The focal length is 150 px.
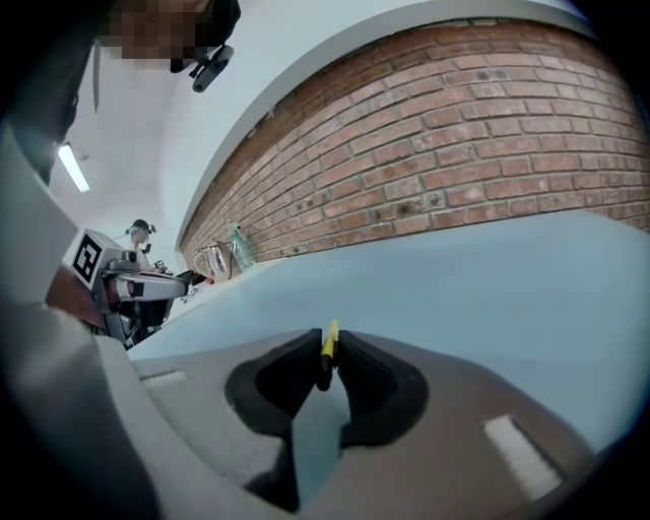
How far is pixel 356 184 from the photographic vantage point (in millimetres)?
478

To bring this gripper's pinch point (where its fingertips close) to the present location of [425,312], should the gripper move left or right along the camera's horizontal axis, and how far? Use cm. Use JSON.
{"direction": "right", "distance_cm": 11.6}

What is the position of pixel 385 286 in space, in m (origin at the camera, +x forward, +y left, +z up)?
(0.233, -0.090, -0.046)

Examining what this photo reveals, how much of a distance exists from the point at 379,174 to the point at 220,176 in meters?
1.025

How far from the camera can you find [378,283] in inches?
9.85

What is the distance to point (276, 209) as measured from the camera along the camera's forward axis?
69.8cm

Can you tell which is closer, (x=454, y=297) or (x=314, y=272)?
(x=454, y=297)

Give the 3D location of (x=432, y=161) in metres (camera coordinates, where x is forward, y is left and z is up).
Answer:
(0.343, -0.292, 0.270)

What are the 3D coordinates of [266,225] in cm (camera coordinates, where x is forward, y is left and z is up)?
(77.5, 32.6, 17.0)

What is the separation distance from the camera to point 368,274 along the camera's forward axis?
0.296 metres

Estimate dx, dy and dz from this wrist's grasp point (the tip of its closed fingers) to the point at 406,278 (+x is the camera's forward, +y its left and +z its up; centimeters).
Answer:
(12.6, -13.4, 1.9)

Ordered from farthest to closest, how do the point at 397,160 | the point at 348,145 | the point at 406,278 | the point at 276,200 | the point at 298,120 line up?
1. the point at 276,200
2. the point at 298,120
3. the point at 348,145
4. the point at 397,160
5. the point at 406,278

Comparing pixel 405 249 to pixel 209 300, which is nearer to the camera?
pixel 405 249

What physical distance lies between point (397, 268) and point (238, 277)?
2.256ft

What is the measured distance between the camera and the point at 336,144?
1.496 feet

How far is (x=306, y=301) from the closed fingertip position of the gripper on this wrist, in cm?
17.5

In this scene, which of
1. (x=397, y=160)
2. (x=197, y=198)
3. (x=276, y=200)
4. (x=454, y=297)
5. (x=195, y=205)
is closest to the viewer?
(x=454, y=297)

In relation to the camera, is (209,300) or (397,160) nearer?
(397,160)

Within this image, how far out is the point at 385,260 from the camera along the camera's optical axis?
1.089 ft

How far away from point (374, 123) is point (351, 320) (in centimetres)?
53.9

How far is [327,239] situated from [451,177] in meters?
0.470

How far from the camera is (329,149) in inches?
18.69

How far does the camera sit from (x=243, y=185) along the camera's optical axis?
76.4cm

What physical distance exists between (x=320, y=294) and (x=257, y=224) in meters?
0.702

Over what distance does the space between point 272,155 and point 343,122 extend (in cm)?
35.4

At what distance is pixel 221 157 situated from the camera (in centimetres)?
66.5

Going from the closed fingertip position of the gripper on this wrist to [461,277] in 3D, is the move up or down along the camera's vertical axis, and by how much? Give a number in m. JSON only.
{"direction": "up", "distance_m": 0.025}
